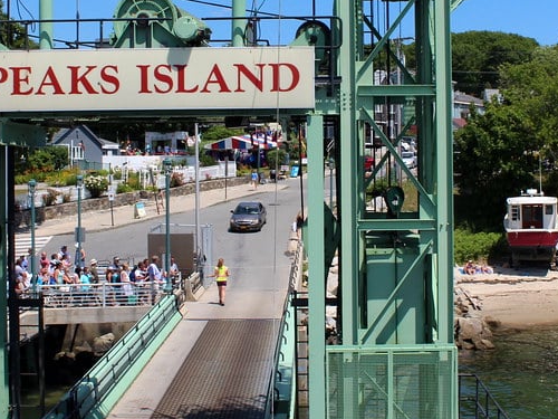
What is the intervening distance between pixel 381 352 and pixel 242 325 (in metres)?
13.3

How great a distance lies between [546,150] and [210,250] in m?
24.9

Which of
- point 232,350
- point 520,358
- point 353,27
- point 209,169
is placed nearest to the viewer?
point 353,27

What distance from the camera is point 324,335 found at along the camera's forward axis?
1333 cm

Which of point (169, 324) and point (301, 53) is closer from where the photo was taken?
point (301, 53)

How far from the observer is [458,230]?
183 ft

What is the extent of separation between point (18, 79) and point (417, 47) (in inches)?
246

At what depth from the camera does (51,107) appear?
44.4 feet

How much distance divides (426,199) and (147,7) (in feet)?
17.0

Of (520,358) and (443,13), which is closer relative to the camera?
(443,13)

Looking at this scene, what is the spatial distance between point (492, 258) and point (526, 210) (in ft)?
17.2

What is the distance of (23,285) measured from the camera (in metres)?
29.3

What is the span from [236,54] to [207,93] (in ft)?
2.35

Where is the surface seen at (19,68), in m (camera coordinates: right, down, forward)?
(-3.84, -2.09, 13.55)

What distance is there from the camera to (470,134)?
57.8 meters

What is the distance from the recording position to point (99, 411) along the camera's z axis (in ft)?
55.9

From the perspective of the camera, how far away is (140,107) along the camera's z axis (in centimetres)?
1353

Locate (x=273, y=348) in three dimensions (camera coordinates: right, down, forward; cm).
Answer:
(-12, 344, 2298)

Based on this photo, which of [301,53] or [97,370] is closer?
[301,53]

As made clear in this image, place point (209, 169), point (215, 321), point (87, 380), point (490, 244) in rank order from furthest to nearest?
point (209, 169)
point (490, 244)
point (215, 321)
point (87, 380)

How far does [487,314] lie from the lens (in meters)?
41.7

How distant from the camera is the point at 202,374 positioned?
20.3 meters

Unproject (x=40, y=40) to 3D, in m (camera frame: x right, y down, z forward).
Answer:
(-3.85, -2.73, 14.75)
